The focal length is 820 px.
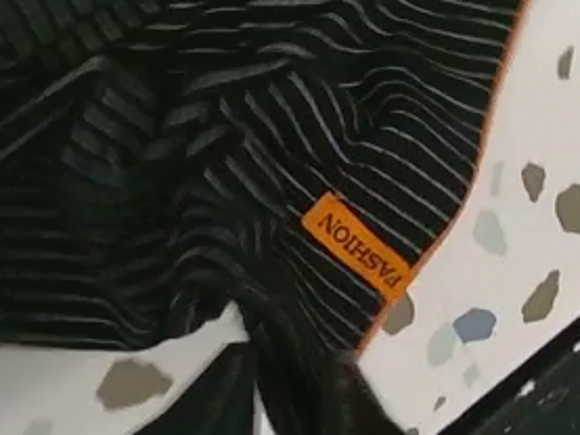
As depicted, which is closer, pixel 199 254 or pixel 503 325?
pixel 199 254

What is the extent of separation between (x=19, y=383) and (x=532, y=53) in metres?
0.170

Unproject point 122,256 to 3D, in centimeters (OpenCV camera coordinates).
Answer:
(-3.8, 0.9, 18.8)

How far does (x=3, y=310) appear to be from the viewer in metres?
0.193

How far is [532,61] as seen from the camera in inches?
9.43

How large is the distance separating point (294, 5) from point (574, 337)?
0.151 m

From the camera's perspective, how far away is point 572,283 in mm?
266

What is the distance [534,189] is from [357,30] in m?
0.082

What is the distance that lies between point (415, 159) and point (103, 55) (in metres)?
0.082

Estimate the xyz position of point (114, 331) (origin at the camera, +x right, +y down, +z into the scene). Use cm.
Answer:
(-4.2, 2.7, 19.7)

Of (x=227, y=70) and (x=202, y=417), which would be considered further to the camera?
(x=227, y=70)

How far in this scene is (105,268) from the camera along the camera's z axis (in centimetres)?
18.9

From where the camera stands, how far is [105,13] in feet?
0.593

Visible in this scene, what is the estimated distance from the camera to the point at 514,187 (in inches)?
9.78

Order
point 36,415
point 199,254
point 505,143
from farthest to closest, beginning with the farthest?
point 505,143 > point 36,415 > point 199,254

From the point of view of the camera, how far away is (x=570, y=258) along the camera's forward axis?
26.3 centimetres

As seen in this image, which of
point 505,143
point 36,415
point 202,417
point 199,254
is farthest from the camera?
point 505,143

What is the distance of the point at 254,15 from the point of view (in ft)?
0.657

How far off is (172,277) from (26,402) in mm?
57

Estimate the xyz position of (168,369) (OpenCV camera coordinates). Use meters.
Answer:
(-0.033, 0.041, 0.224)

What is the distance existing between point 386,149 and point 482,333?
3.29 inches

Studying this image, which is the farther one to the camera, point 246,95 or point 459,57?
point 459,57

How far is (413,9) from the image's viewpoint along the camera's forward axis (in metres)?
0.216
